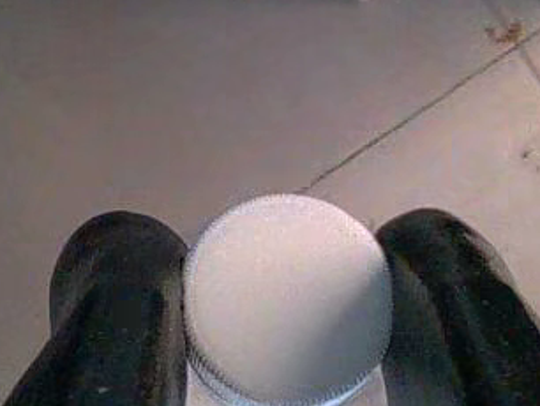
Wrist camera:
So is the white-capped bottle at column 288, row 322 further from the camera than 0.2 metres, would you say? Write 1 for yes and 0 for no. 0
